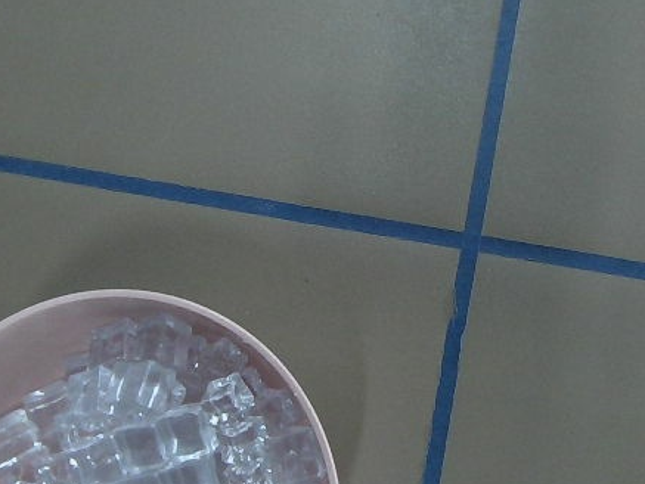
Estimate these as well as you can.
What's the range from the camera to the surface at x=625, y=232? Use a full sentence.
Relative to the camera, the surface at x=625, y=232 sits at a depth of 38.1 centimeters.
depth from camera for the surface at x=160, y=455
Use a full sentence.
The surface at x=160, y=455 lies at roughly 33.4 centimeters from the camera.
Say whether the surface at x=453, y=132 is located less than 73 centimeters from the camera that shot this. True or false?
true
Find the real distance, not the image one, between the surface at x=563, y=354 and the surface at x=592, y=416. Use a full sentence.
A straight line from the surface at x=563, y=354 to the surface at x=592, y=416 would be 3.8 centimeters long.
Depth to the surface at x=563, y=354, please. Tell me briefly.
The surface at x=563, y=354 sits 37.7 centimeters from the camera.
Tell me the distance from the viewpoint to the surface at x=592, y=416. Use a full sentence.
The z-distance from the camera to the surface at x=592, y=416 is 37.1 centimeters.
